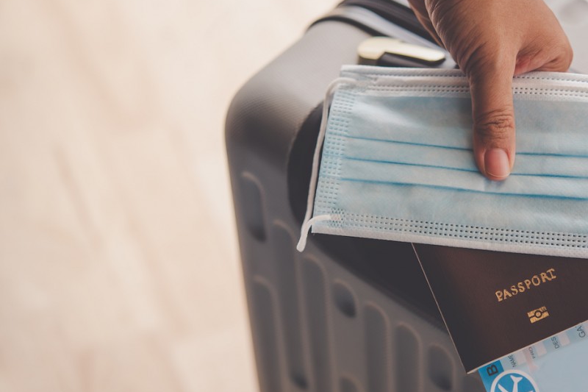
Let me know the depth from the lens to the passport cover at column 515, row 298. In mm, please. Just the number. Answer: 561
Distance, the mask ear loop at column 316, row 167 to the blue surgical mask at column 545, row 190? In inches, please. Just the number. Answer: 4.7
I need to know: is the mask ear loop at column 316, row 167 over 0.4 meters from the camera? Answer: yep
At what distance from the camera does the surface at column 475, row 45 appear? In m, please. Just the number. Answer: 0.593
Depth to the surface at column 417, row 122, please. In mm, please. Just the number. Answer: 602
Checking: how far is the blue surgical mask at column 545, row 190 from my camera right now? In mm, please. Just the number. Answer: 576
